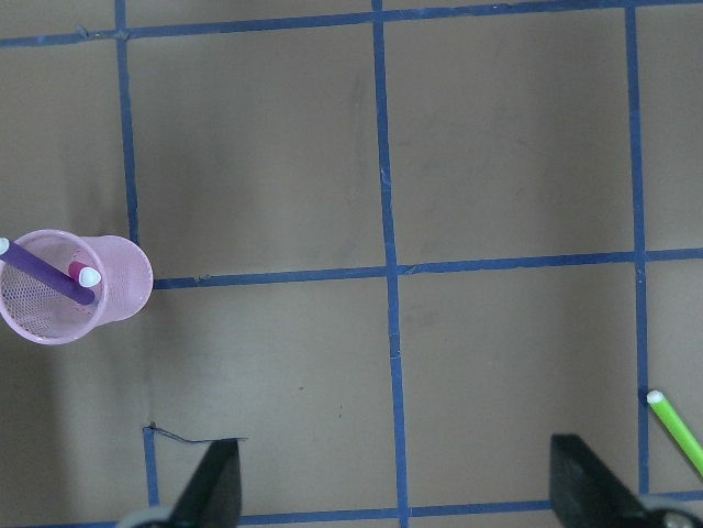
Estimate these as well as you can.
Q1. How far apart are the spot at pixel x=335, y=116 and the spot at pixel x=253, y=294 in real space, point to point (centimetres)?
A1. 18.8

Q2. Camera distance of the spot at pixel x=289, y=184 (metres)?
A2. 0.490

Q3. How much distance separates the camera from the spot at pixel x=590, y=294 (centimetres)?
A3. 49.2

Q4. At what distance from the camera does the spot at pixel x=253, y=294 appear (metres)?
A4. 0.496

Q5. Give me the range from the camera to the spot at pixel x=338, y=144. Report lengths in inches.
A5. 19.2

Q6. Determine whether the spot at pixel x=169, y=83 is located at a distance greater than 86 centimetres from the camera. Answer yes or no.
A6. No

